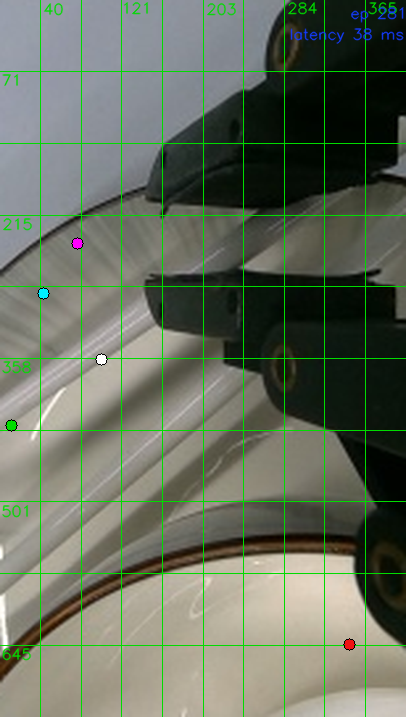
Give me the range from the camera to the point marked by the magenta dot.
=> 12.3 cm or so.
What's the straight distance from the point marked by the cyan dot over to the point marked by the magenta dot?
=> Estimated: 1.5 cm.
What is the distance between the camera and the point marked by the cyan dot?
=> Close to 12.8 cm.
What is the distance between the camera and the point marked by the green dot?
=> 14.0 cm or so.
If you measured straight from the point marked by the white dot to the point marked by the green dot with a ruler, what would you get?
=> Around 2.8 cm.
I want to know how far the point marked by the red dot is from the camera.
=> 12.4 cm from the camera.
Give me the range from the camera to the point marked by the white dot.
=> Somewhere near 13.4 cm.
